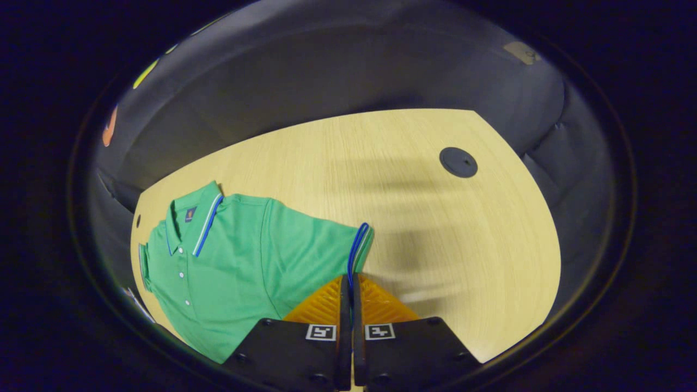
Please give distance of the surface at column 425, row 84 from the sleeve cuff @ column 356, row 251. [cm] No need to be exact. roughly 31 centimetres
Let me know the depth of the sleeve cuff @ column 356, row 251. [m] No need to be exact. 0.15 metres.
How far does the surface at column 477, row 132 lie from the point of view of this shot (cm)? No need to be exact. The camera is 22 centimetres from the surface at column 477, row 132.
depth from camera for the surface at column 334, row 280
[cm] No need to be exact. Looks like 13 centimetres.
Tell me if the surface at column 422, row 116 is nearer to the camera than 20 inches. yes
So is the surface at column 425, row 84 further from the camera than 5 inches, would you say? yes
